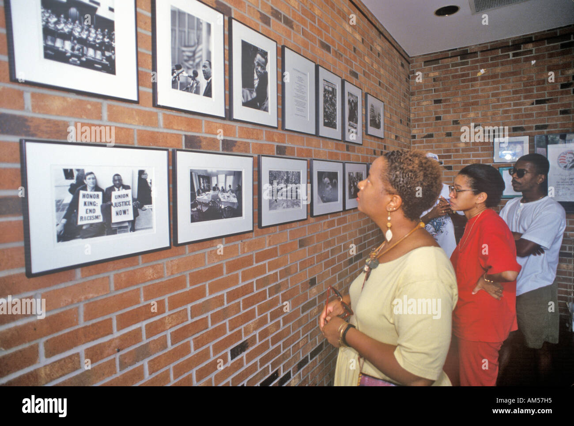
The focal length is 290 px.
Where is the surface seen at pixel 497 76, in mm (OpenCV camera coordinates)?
(2681, -1741, 3682)

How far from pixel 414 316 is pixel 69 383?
1.11 m

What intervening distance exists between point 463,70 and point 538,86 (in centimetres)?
87

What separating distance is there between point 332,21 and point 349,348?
7.61 feet

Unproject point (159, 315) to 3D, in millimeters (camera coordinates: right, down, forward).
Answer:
(-496, 400, 1126)

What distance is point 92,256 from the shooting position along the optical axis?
0.90 meters

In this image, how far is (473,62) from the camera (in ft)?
12.4

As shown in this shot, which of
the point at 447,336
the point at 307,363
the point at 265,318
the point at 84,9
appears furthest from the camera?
the point at 307,363

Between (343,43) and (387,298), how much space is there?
2199 millimetres

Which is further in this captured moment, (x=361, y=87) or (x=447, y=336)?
(x=361, y=87)

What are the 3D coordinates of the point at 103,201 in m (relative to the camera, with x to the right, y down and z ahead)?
(-0.59, -0.04, 0.93)

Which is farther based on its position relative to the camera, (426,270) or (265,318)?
(265,318)

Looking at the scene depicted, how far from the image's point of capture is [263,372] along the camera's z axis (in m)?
1.64

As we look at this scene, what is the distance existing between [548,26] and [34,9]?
4.77 meters

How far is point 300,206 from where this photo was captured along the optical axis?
1.91 m

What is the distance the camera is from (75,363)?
90 centimetres

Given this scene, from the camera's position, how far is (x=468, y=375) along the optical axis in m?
1.84

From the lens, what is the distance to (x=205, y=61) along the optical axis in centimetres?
124

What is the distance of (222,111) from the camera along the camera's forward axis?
1.33m

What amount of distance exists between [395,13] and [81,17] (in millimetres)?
3134

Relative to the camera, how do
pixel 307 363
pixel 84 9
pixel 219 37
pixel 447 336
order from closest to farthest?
pixel 84 9
pixel 447 336
pixel 219 37
pixel 307 363

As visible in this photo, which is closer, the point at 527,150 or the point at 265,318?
the point at 265,318

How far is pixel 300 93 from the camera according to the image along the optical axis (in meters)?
1.88
